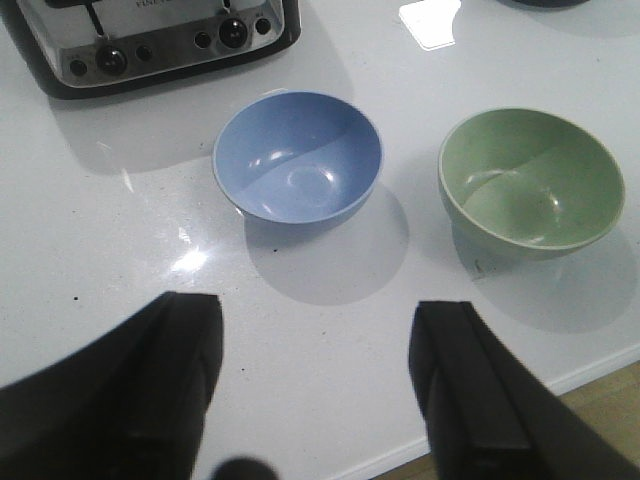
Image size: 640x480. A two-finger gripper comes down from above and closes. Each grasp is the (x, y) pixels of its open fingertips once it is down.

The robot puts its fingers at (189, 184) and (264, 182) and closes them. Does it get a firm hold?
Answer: Yes

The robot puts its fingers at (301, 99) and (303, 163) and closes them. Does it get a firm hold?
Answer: Yes

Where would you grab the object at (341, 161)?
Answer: [[323, 186], [402, 180]]

